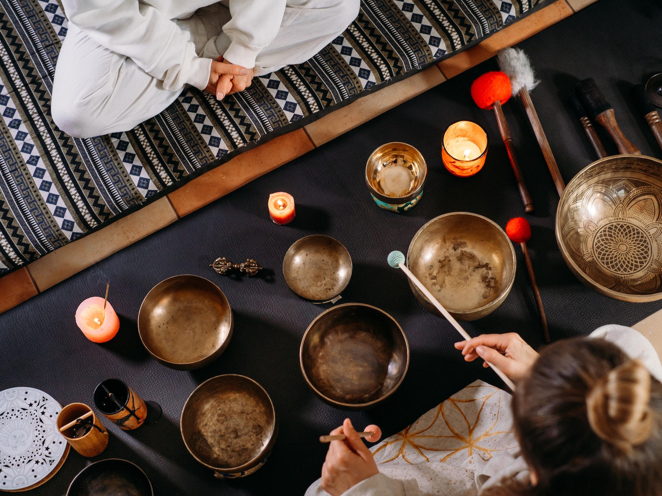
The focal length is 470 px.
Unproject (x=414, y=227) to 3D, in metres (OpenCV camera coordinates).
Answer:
(0.25, -0.06, 1.39)

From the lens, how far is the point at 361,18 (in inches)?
63.4

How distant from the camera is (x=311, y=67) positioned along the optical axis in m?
1.57

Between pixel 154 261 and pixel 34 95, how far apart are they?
727 millimetres

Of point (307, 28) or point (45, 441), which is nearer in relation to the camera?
point (45, 441)

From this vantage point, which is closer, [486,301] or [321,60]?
[486,301]

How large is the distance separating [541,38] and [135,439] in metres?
1.79

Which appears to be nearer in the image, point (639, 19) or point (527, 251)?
point (527, 251)

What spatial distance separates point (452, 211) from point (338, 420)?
69 cm

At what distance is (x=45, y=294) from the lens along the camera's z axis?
138cm

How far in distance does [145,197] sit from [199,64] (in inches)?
17.7

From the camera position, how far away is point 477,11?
1.58m

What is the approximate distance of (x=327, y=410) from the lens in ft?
4.06

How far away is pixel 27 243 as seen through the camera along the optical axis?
1.47m

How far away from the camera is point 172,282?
1269 millimetres

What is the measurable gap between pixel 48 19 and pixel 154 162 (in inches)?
26.1

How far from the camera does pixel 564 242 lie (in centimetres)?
125

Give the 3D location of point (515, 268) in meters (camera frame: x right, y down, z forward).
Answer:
(0.46, 0.05, 1.15)

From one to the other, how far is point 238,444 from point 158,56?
1112mm

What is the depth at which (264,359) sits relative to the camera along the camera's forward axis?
128cm

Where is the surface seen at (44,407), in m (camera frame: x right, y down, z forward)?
(-0.76, 0.42, 1.25)
